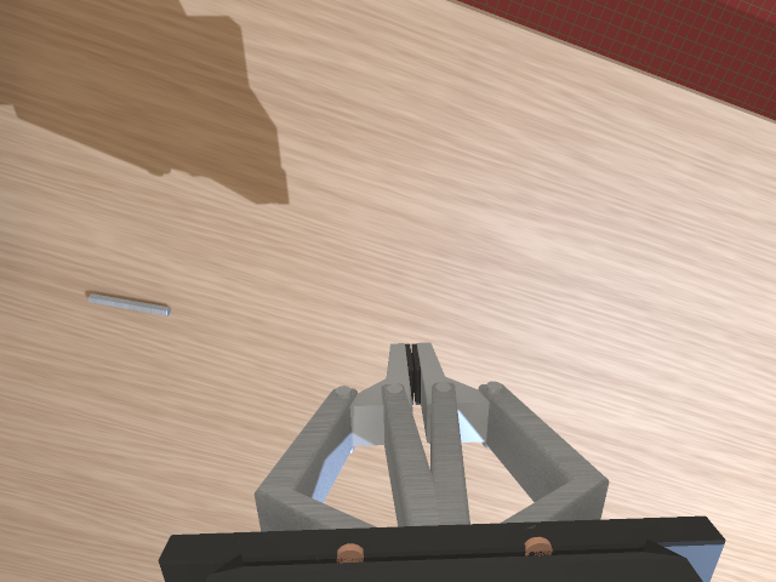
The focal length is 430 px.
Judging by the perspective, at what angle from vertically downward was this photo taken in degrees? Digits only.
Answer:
21
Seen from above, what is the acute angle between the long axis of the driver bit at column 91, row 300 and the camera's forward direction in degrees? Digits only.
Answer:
81
